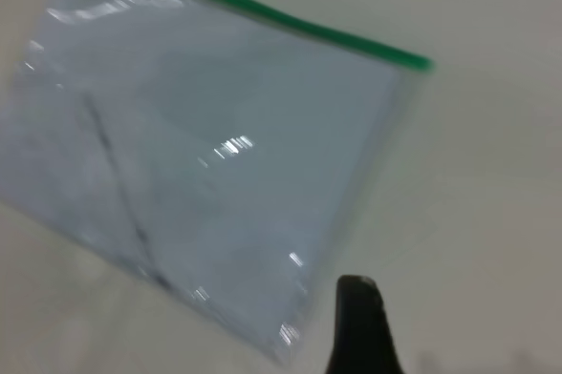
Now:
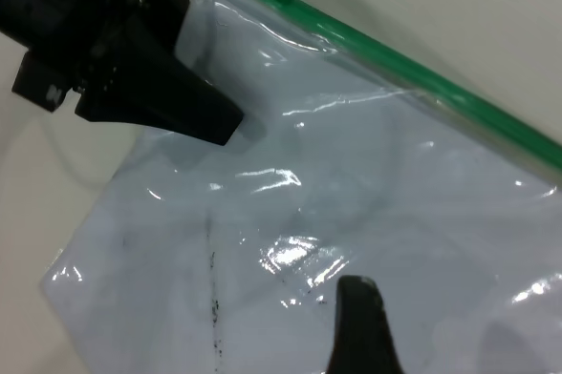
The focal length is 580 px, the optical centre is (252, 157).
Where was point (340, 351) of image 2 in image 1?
on the gripper
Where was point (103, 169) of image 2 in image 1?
out of view
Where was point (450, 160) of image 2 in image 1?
[229, 29]
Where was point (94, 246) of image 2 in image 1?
[2, 134]
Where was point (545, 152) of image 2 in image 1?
[272, 16]
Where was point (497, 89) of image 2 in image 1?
out of view
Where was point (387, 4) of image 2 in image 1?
out of view
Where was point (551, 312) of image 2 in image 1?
[285, 85]
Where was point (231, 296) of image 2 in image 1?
[114, 133]
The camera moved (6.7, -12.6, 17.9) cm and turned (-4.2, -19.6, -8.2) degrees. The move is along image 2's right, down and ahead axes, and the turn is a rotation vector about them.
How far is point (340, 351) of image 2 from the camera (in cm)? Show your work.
In image 1: it moves with the camera, so can't triangulate
Depth: about 9.5 cm
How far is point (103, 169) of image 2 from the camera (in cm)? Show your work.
In image 1: out of view, so can't triangulate
Depth: about 35.7 cm
